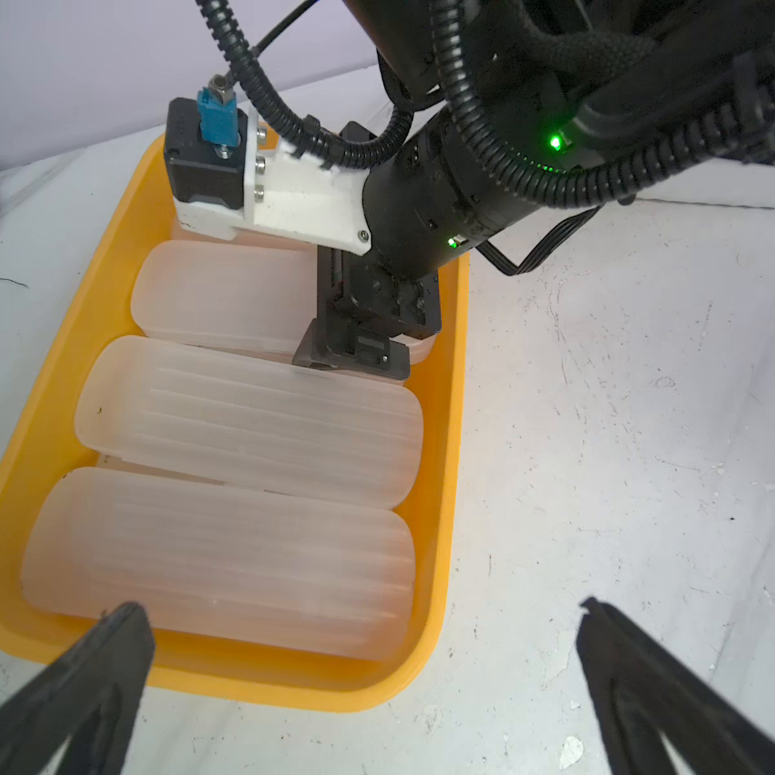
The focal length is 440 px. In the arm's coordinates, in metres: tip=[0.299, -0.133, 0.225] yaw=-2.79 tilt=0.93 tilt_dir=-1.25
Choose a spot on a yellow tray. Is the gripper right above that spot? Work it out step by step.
Yellow tray: pixel (203, 666)
Where the gripper would land: (364, 619)
Offset right in the image: about -0.079 m
Offset up in the image: about -0.018 m
Image right, in the arm's axes = (cos(yaw), sin(yaw)) = (cos(-2.79), sin(-2.79)) = (-0.939, -0.344)
Image up, in the arm's axes = (-sin(yaw), cos(yaw)) = (0.344, -0.939)
Move = offset right * image right + offset up * image up = -0.079 * (-0.939, -0.344) + (-0.018) * (0.344, -0.939) = (0.068, 0.044) m
New position = tip + move = (0.299, -0.133) + (0.068, 0.044) = (0.367, -0.089) m
Distance to move = sqrt(0.068^2 + 0.044^2) = 0.081 m
Lined up (within 0.02 m)? 0.081 >= 0.02, so no
